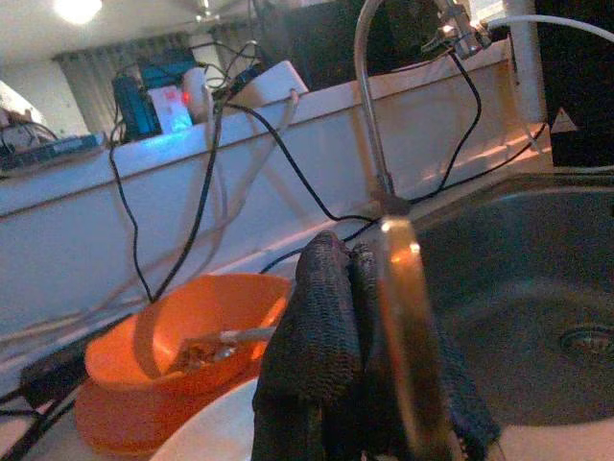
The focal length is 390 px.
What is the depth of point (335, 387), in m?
0.057
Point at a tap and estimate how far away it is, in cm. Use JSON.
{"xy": [470, 38], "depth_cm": 38.6}
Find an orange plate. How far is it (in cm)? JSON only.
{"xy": [129, 359], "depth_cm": 36.9}
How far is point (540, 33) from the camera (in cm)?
59.8
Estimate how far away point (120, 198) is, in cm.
46.9
